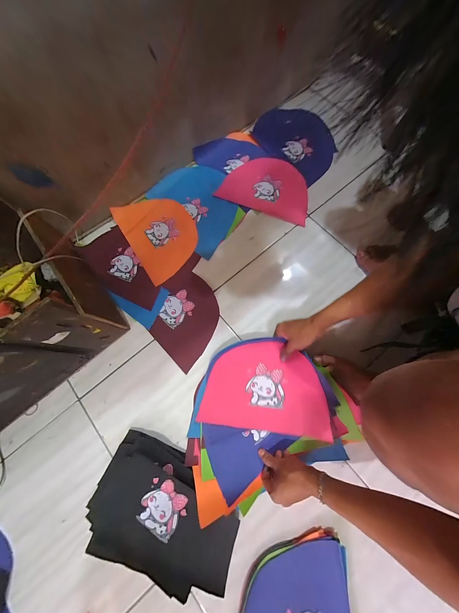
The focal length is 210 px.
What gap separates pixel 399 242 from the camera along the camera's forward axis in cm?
54.5

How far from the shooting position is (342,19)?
636 millimetres

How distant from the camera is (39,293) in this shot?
502 millimetres

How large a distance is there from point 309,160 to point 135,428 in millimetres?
895

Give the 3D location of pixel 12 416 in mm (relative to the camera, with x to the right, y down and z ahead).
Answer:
(-495, 252, 485)

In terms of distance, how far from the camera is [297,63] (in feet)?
2.17

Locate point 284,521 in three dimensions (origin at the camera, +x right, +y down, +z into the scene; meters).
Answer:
(0.112, 0.433, 0.428)

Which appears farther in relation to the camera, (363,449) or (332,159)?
(332,159)

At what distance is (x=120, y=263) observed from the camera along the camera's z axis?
59.7 centimetres

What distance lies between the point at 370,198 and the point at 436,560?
724mm

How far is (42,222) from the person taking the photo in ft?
1.63

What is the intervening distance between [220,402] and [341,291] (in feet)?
1.33

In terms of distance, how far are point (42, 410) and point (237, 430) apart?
0.46m

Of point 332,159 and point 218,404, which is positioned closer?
point 218,404

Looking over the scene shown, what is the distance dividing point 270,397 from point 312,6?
0.96 meters

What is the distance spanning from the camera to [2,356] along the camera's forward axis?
0.35 m

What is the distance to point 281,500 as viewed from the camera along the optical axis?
1.249 feet

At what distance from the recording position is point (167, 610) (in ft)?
1.28

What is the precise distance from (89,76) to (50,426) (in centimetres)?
73.7

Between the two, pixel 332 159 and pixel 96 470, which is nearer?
pixel 96 470

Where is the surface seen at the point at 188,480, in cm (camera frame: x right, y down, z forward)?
(-8.5, 36.2, 44.1)
